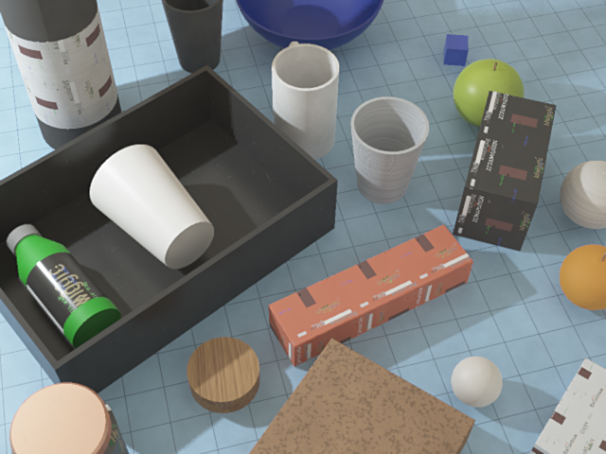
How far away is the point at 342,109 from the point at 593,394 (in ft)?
1.339

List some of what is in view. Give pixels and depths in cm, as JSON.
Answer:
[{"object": "ball", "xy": [476, 381], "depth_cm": 72.1}, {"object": "cube", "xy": [455, 49], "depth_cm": 98.4}]

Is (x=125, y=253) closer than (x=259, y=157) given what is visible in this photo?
Yes

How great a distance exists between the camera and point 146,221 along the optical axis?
2.576 feet

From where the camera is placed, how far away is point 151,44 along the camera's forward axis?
1.019 m

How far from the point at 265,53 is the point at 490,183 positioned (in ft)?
1.128

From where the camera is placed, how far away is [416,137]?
85.5cm

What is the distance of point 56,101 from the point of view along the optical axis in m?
0.854

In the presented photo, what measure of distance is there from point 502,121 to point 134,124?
1.187ft

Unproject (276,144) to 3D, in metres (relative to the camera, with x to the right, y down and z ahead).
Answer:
(-0.026, -0.081, 0.853)

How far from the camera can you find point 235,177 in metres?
0.897

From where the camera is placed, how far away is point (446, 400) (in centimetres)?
75.5

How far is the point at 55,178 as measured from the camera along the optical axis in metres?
0.839

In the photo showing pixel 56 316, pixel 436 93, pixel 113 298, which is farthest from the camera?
pixel 436 93

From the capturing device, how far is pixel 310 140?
0.890m

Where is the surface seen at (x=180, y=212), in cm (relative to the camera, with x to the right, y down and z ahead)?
(-11.0, -1.3, 78.3)

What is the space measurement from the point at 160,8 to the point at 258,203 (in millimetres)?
329

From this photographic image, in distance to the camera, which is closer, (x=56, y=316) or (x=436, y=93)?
(x=56, y=316)
